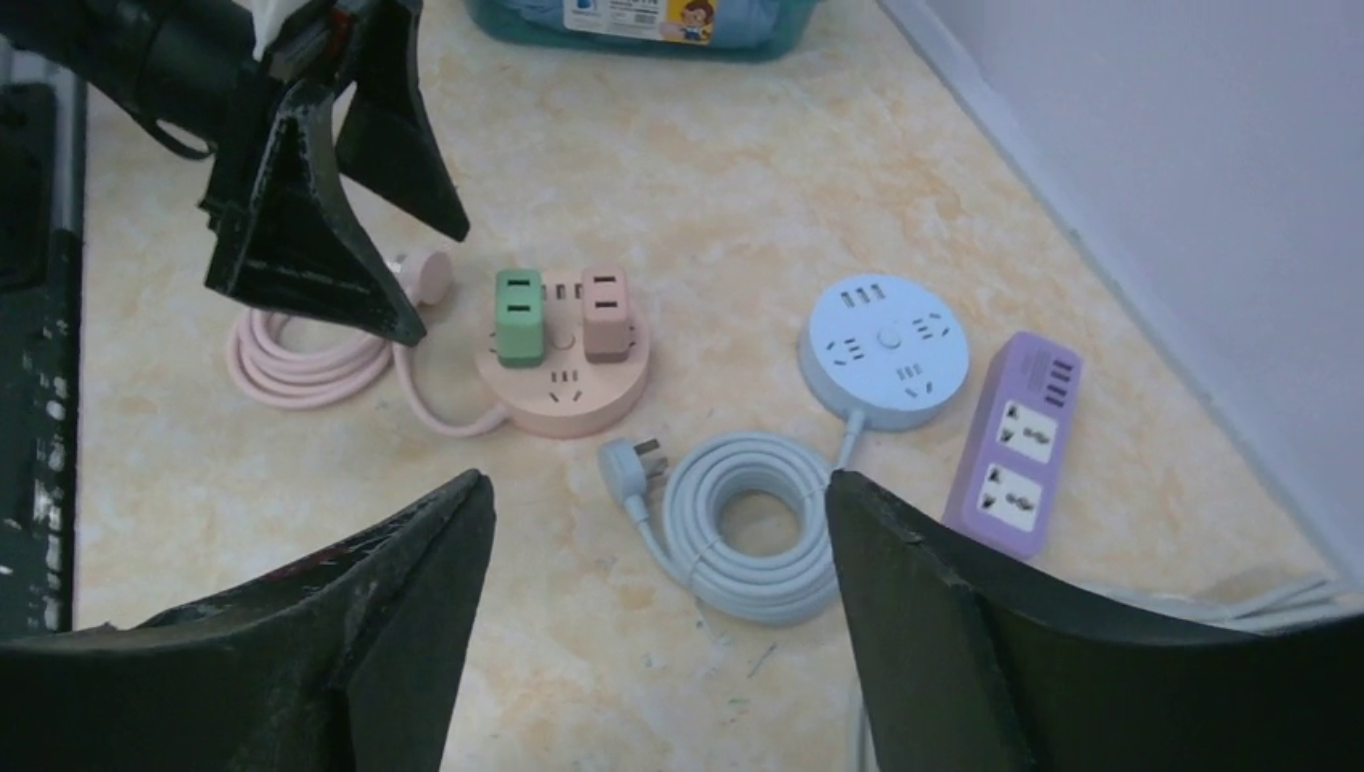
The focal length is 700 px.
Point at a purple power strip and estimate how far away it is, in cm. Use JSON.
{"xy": [1001, 497], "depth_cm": 40.8}
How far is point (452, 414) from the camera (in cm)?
43.4
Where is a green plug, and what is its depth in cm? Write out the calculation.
Pixel: (518, 301)
Edge pixels: (520, 269), (520, 367)
Span in the image = 367 - 269 = 98 px
Physical span ~ 5.6 cm
Distance from the camera = focal length * physical span / span in the image = 700 * 5.6 / 98 = 40.0 cm
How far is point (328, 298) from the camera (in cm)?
30.2
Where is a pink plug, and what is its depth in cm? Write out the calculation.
Pixel: (603, 280)
Edge pixels: (604, 268), (608, 362)
Span in the image = sqrt((608 - 604)**2 + (362 - 268)**2) = 94 px
Physical span ~ 5.5 cm
Distance from the camera = focal length * physical span / span in the image = 700 * 5.5 / 94 = 41.0 cm
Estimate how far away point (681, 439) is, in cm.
44.0
